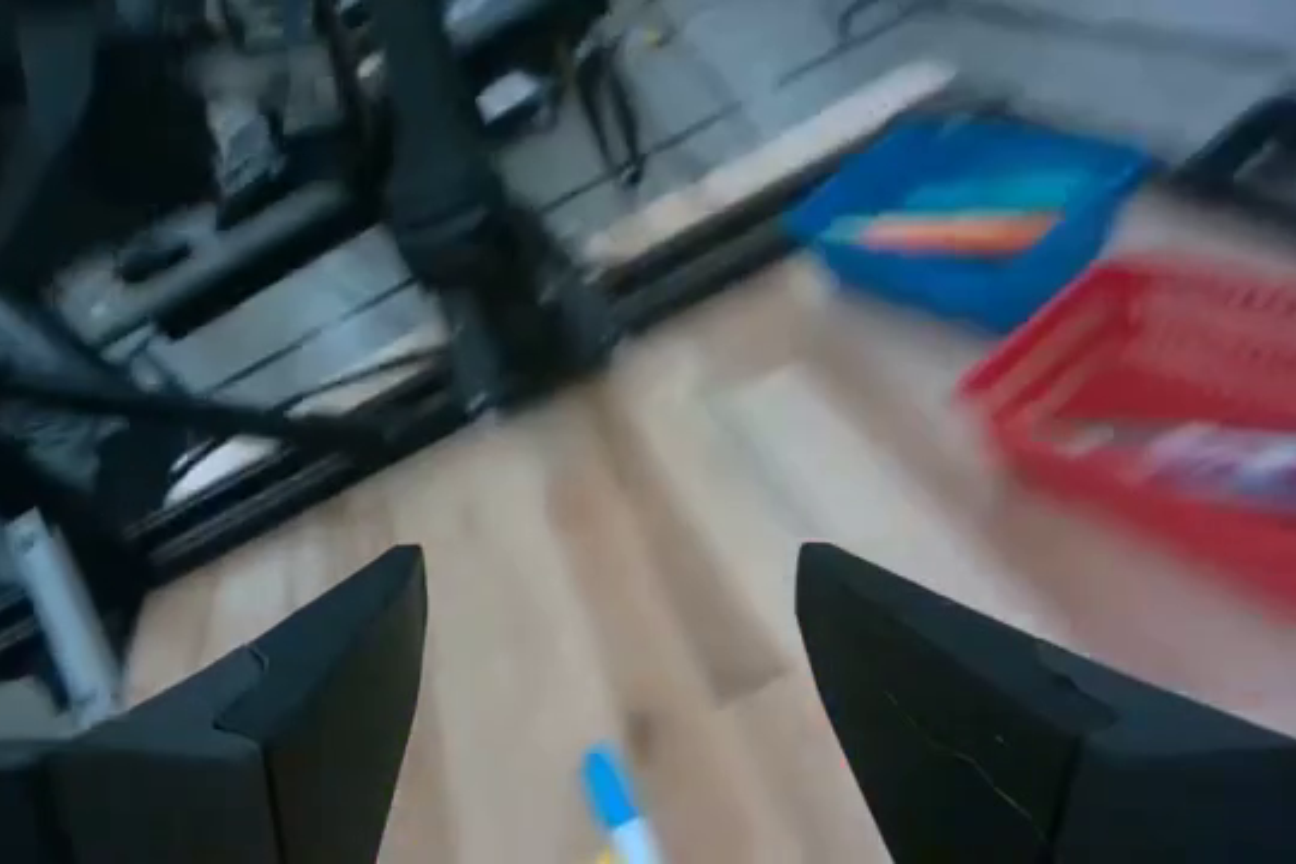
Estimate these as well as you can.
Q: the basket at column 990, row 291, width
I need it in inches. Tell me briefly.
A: The basket at column 990, row 291 is roughly 6.2 in across.
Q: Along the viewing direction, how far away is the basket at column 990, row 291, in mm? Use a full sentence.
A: Relative to the camera, the basket at column 990, row 291 sits at a depth of 402 mm.
